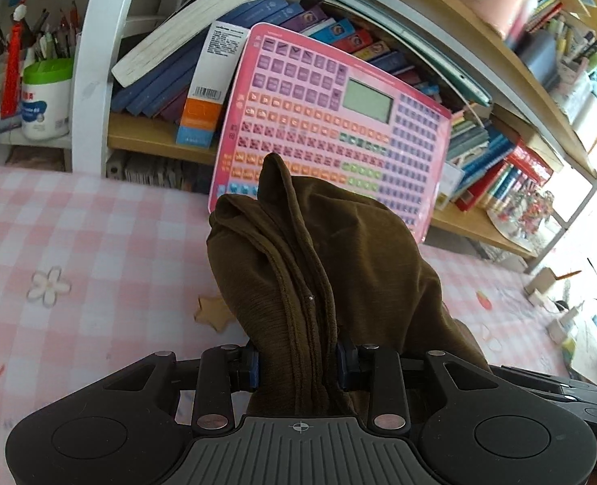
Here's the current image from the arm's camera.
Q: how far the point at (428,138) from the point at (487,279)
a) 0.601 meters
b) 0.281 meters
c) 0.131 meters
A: b)
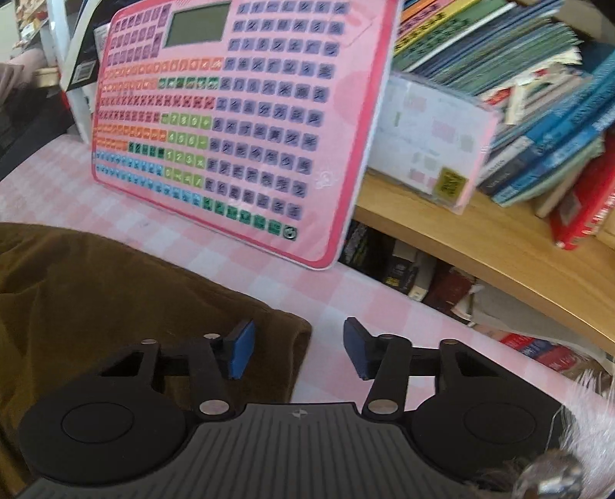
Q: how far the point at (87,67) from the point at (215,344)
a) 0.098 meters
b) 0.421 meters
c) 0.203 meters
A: b)
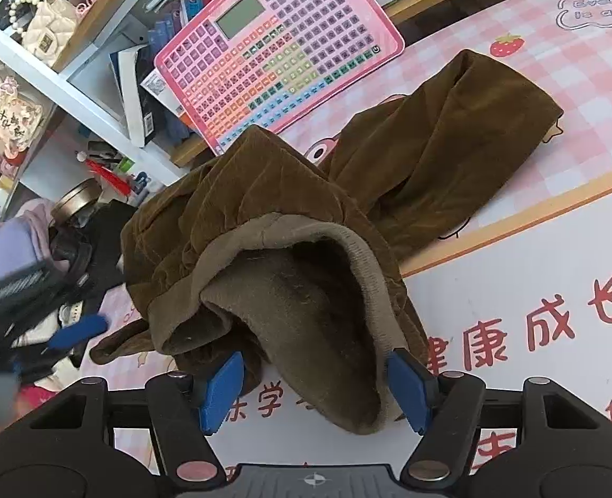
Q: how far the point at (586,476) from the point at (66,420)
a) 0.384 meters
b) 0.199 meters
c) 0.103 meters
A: c)
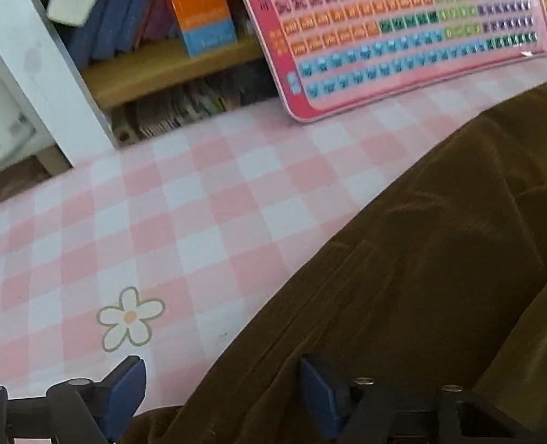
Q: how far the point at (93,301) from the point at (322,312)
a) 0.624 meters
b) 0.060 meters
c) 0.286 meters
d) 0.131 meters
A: d)
